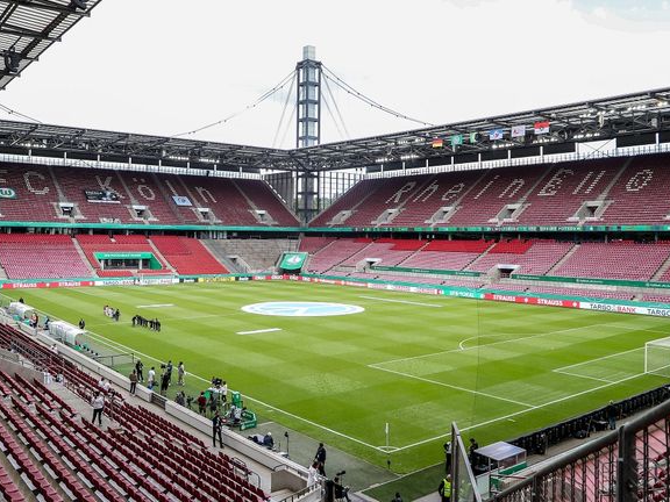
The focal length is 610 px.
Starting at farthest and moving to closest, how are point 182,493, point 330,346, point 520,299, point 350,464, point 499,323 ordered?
point 520,299, point 499,323, point 330,346, point 350,464, point 182,493

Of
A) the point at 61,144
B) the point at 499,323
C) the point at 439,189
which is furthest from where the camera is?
the point at 439,189

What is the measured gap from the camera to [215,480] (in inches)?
511

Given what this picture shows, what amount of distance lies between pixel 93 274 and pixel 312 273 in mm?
24689

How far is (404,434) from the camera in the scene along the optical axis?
1875 centimetres

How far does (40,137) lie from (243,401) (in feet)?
165

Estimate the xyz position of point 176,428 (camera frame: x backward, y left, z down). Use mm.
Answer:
(-17083, 4506, 5032)

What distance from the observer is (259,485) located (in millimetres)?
14567

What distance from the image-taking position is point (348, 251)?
7483 centimetres

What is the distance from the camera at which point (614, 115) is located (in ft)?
165

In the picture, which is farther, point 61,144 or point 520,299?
point 61,144

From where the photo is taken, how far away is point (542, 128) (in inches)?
2008

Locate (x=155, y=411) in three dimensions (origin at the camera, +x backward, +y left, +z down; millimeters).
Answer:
(-20282, 6064, 5435)

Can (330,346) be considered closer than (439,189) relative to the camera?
Yes

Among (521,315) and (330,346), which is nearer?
(330,346)

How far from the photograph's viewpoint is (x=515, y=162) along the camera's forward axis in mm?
73081

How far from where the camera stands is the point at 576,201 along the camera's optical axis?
2390 inches

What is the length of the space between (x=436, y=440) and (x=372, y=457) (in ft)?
7.78

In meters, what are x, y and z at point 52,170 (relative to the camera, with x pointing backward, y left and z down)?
(-73.96, 34.96, -10.02)

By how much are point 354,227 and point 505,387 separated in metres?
54.8

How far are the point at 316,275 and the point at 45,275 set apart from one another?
1147 inches

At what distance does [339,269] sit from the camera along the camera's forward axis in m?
70.7

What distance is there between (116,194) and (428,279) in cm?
4042
